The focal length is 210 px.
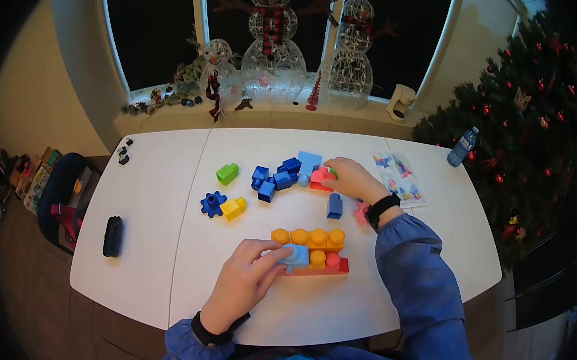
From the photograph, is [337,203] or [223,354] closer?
[223,354]

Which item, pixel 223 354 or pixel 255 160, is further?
pixel 255 160

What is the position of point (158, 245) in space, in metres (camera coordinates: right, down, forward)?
(-0.300, 0.146, 0.388)

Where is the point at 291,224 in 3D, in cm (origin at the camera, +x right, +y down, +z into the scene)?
(0.6, 9.9, 45.2)

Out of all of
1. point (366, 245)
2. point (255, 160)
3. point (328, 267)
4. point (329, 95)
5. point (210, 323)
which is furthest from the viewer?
point (329, 95)

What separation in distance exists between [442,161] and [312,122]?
886 mm

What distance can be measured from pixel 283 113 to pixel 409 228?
1178mm

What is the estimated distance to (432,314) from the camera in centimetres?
18.9

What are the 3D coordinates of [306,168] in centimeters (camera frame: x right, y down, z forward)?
(4.6, -2.8, 51.3)

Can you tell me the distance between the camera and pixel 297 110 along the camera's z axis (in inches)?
52.09

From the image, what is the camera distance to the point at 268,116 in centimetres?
129.2

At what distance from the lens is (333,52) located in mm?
1163

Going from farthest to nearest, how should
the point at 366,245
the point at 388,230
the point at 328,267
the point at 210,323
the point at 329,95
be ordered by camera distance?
the point at 329,95, the point at 366,245, the point at 328,267, the point at 388,230, the point at 210,323

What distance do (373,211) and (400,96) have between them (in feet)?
4.230

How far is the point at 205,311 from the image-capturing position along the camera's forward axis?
23.8 centimetres

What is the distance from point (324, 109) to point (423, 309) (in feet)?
4.276

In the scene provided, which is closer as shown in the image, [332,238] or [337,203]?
[332,238]

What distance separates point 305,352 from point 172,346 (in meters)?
0.281

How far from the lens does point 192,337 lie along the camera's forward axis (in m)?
0.223

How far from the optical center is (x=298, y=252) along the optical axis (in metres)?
0.295

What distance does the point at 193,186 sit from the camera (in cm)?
49.6

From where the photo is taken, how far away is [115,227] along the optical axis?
0.376 m

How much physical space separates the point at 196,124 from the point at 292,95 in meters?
0.665
